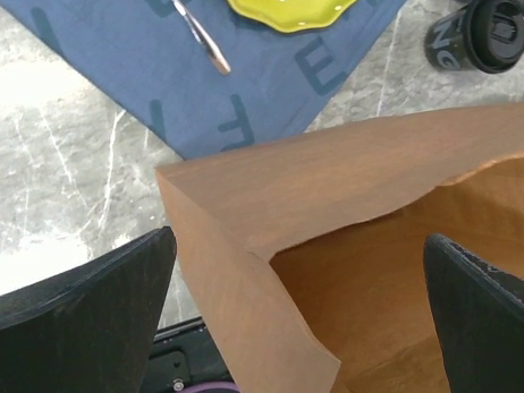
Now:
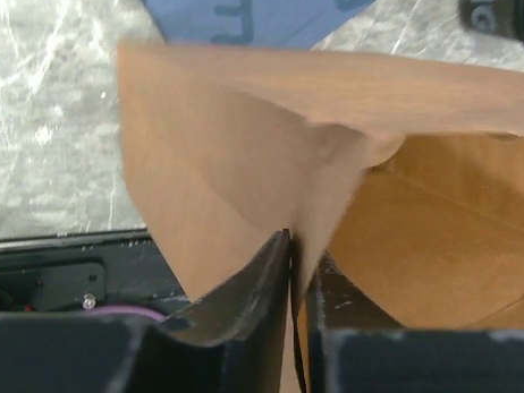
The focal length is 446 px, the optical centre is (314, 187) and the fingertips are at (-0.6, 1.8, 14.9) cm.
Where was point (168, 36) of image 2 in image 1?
[187, 158]
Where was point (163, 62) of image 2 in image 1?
[179, 189]
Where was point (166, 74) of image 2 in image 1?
[185, 198]
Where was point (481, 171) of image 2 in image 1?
[468, 196]
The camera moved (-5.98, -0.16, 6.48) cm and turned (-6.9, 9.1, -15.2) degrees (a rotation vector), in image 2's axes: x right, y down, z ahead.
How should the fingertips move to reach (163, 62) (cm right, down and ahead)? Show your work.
Same point in image 1: (179, 189)
Lens distortion: small
With the camera's turn undone = (179, 189) rotated by (6.9, -9.1, 15.2) degrees = (108, 86)
Parallax in x = 108 - 163 = -55 px
Pixels from centre = 108 - 314 = -206 px
Depth = (focal length * move right - pixels from centre * move ahead) / parallax = (446 * (-5.98) - (-206) * 6.48) / (-55) = (-2667.08 - (-1334.88)) / (-55) = -1332.2 / (-55) = 24.2 cm
Right of the camera = (x - centre x) * depth / focal length = (163 - 314) * 24.2 / 446 = -8.2 cm
Down from the camera = (y - centre y) * depth / focal length = (62 - 187) * 24.2 / 446 = -6.8 cm
Offset = (right, down, depth) - fingertips = (-8.2, -6.8, 24.2) - (-0.6, 1.8, 14.9) = (-7.6, -8.6, 9.3) cm
Would closing now pinch that exact spot? no
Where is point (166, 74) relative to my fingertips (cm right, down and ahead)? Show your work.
Same point in image 1: (185, 198)
Lens distortion: small
With the camera's turn undone = (185, 198) rotated by (6.9, -9.1, 15.2) degrees = (112, 97)
Parallax in x = 112 - 166 = -54 px
Pixels from centre = 112 - 314 = -202 px
Depth = (focal length * move right - pixels from centre * move ahead) / parallax = (446 * (-5.98) - (-202) * 6.48) / (-54) = (-2667.08 - (-1308.96)) / (-54) = -1358.12 / (-54) = 25.2 cm
Right of the camera ~ -8.5 cm
Down from the camera ~ -6.5 cm
Offset = (right, down, depth) - fingertips = (-8.5, -6.5, 25.2) - (-0.6, 1.8, 14.9) = (-7.9, -8.3, 10.3) cm
Would closing now pinch that exact spot? no
